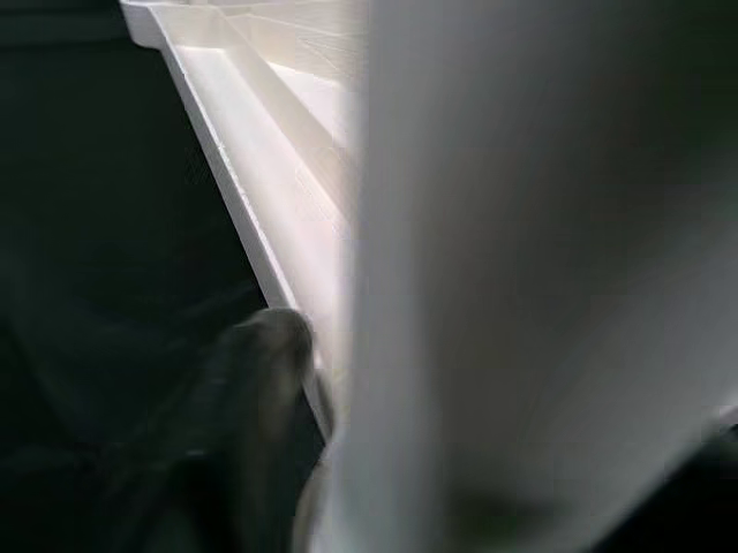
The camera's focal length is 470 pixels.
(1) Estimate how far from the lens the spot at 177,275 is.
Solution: The spot at 177,275 sits about 8.7 inches away.
